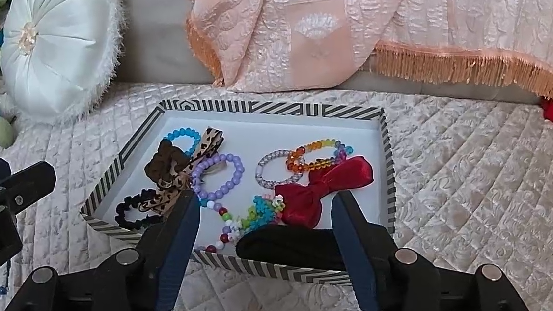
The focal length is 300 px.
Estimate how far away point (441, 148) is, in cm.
34.5
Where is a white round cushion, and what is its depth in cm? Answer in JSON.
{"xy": [60, 50], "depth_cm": 46.4}
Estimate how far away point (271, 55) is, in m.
0.48
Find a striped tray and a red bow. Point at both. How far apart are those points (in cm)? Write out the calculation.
Striped tray: pixel (123, 179), depth ≈ 36.7 cm
Red bow: pixel (352, 174), depth ≈ 30.1 cm
Gap in the image plane ≈ 27.7 cm
Depth gap = 36.7 - 30.1 = 6.6 cm
Straight-line distance = sqrt(gap in the image plane^2 + depth gap^2) = sqrt(27.7^2 + 6.6^2) = 28.5 cm
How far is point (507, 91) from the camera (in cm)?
39.8
